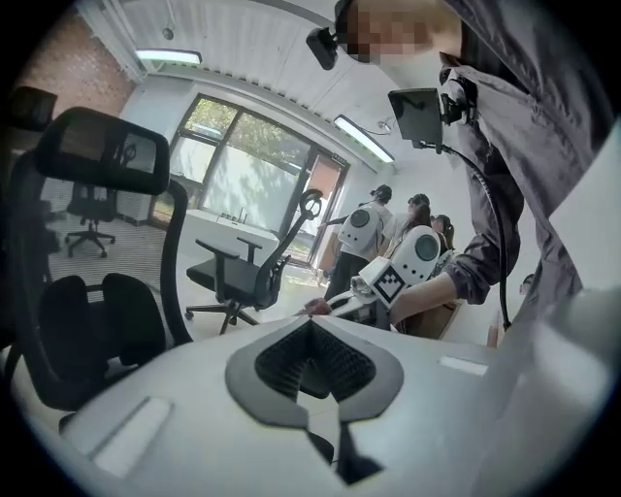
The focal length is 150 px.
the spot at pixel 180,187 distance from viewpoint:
14 in
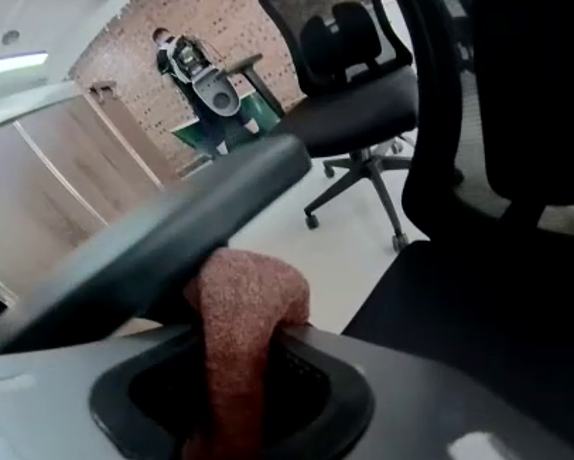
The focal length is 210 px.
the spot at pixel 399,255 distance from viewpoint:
10 in
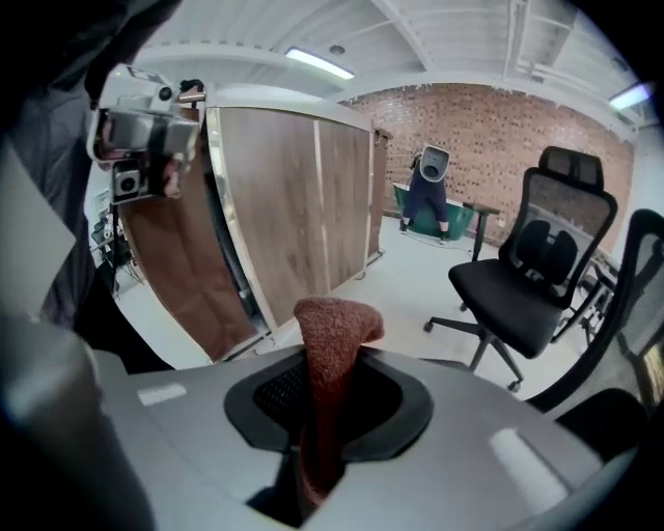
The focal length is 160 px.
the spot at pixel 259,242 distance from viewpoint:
20 in
